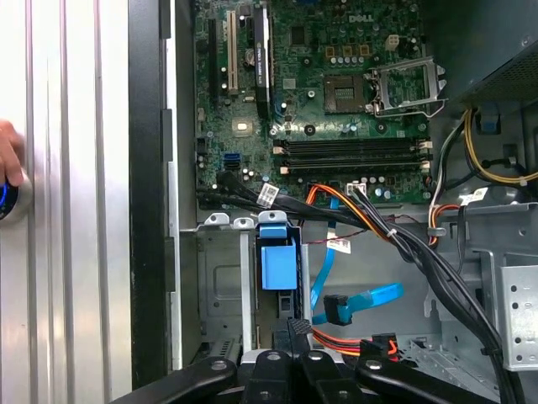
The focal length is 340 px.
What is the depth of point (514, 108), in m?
0.341
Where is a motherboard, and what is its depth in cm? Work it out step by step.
Position in the image: (314, 87)
Endpoints: (197, 101), (438, 101)
Apparent size = 438 - 197 = 241 px
Physical size ≈ 24.4 cm
Depth = focal length · physical size / apparent size = 340 · 24.4 / 241 = 34.4 cm
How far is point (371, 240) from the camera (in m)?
0.361
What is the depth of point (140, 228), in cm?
18.8
